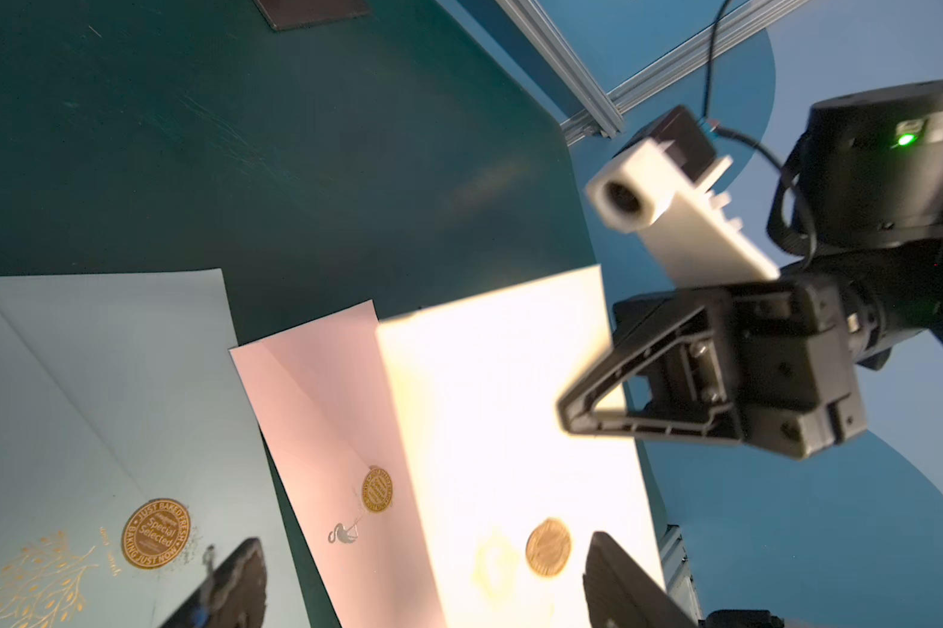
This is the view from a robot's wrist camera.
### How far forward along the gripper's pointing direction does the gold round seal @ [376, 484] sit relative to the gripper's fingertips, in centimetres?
Something like 12.2 cm.

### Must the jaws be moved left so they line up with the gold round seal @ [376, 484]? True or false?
True.

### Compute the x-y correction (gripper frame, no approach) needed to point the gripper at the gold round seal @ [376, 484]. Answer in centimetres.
Move the gripper 3.2 cm to the left and 12.0 cm down.

